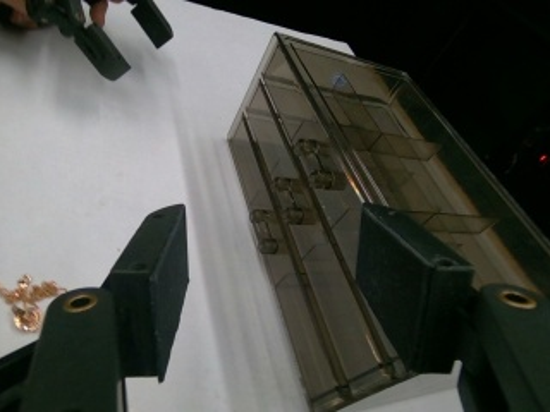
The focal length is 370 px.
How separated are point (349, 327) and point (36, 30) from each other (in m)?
0.36

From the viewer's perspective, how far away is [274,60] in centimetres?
27.3

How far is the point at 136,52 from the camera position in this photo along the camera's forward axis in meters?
0.36

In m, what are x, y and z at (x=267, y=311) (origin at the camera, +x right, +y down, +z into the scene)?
(-0.006, 0.068, 0.241)

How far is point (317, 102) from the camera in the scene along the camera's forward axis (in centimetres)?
23.0

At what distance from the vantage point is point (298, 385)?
8.62 inches

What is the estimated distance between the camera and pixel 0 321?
0.17m

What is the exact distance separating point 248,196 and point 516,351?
24.4 cm

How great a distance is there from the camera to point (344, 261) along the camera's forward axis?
0.20 metres

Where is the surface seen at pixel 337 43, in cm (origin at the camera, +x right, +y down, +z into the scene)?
(10.0, -26.3, 61.5)

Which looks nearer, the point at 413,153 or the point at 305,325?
the point at 305,325

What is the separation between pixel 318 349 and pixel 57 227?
0.556 ft

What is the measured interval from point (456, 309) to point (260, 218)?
0.20 metres

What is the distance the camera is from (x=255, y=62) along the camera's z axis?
0.46 m

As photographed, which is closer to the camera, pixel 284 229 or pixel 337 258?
pixel 337 258

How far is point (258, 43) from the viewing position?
49.5cm

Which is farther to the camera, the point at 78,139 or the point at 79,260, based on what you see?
the point at 78,139
